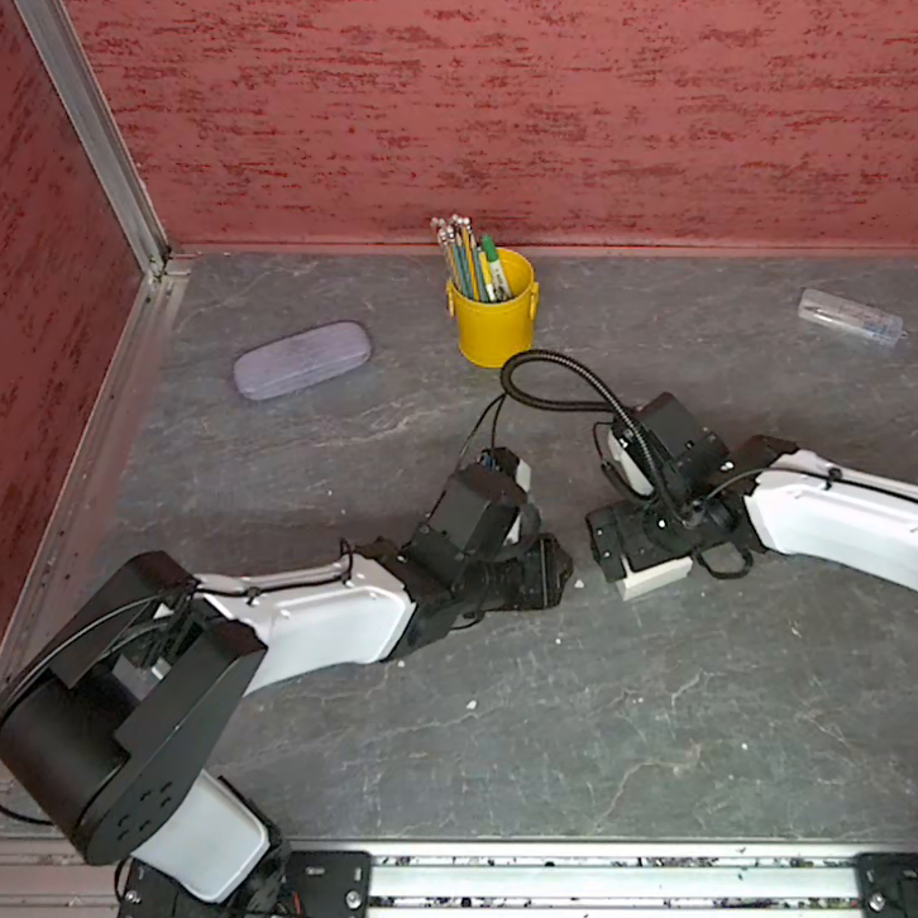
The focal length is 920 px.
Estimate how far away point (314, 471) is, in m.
1.019
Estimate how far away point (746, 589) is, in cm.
93.7
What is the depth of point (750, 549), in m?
0.678
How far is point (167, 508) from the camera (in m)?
0.994
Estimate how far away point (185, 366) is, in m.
1.120
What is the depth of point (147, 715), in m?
0.453
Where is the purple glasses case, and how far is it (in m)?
(278, 364), 1.074 m
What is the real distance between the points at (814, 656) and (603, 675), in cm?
20.8
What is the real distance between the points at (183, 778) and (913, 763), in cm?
64.7
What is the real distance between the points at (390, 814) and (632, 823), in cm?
21.2
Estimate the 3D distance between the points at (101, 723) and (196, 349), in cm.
72.4
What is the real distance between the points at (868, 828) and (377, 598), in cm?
50.0
